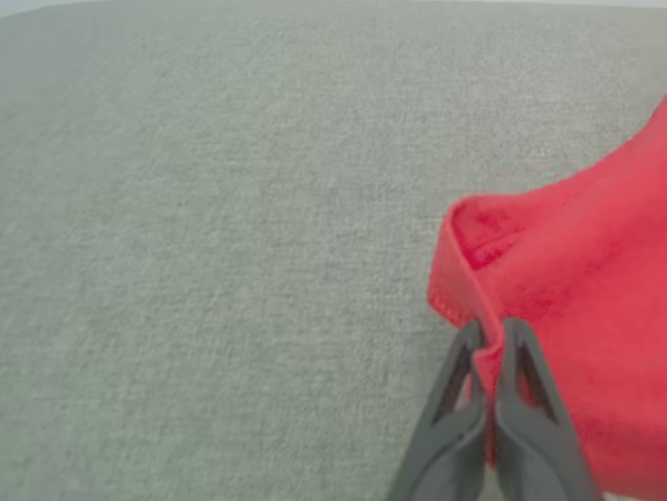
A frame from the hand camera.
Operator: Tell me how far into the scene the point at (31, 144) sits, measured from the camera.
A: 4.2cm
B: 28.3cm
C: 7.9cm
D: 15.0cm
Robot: B: 28.3cm
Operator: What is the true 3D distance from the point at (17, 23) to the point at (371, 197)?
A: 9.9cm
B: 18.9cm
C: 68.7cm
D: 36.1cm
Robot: D: 36.1cm
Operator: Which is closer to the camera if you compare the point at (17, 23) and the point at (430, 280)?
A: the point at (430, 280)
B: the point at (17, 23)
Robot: A: the point at (430, 280)
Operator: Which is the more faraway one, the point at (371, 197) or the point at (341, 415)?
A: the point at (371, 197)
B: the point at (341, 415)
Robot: A: the point at (371, 197)
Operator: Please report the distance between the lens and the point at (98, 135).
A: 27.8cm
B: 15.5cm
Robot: A: 27.8cm
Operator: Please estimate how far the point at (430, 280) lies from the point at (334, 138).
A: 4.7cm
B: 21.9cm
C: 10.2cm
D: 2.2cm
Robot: C: 10.2cm
